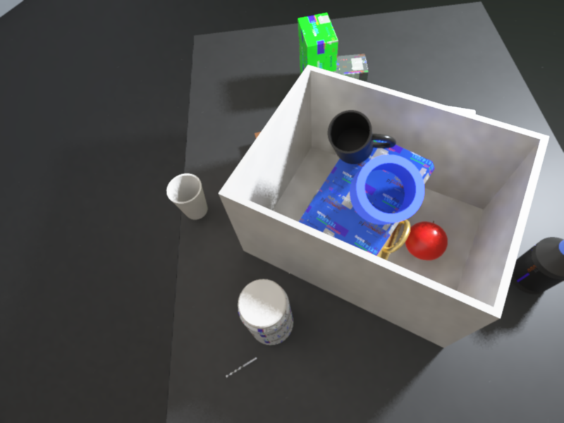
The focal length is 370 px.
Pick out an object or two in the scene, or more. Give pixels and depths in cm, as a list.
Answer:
- jar (266,311): 54.4 cm
- cup (185,192): 77.8 cm
- mug (354,136): 64.7 cm

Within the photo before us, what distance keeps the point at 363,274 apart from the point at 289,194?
1.012 feet

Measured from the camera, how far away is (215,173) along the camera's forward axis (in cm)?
84.3

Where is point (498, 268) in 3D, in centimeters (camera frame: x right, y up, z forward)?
(28.4, -7.5, 48.7)

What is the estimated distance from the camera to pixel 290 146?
725mm

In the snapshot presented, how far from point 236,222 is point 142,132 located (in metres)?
1.332

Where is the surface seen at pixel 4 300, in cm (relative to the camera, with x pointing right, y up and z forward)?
(-104.5, -33.6, 140.0)

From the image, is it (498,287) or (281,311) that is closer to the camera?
(498,287)

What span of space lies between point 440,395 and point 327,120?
53.0 centimetres

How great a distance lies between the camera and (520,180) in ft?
1.854

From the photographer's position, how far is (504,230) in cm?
53.8

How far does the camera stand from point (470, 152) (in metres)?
0.640

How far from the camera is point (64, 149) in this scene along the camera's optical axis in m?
1.743

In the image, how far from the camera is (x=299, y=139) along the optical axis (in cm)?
76.1

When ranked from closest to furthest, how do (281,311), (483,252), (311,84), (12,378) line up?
(281,311)
(483,252)
(311,84)
(12,378)

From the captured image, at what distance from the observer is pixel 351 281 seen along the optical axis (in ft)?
1.917

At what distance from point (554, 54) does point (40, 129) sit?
2510mm

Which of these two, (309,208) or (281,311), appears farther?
(309,208)
